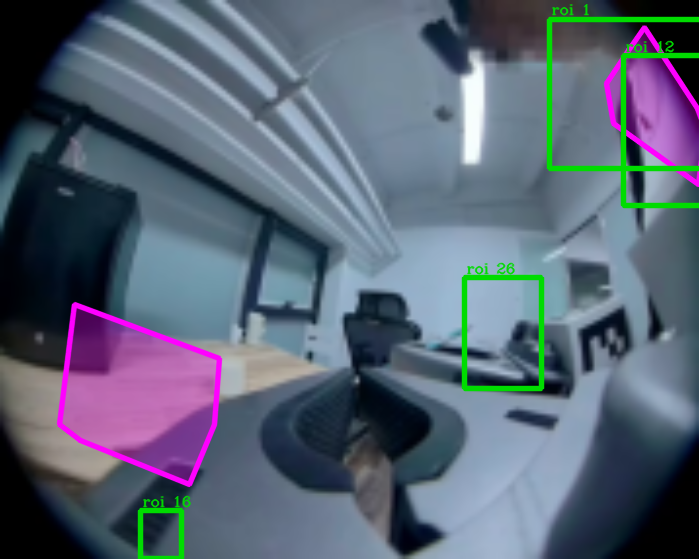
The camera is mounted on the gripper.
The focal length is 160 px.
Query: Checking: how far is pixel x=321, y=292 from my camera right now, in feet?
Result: Around 6.6 ft.
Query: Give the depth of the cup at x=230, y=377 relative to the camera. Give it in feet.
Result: Around 1.1 ft.
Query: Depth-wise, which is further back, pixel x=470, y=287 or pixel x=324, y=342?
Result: Pixel x=470, y=287.
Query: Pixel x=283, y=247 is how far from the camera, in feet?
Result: Around 5.2 ft.
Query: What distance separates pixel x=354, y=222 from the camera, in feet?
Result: Around 6.2 ft.
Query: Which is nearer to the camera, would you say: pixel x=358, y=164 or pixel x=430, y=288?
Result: Pixel x=358, y=164.
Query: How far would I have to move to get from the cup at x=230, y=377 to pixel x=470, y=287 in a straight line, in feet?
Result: Around 8.9 ft.
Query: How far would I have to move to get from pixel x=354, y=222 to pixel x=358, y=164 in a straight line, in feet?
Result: Around 3.1 ft.
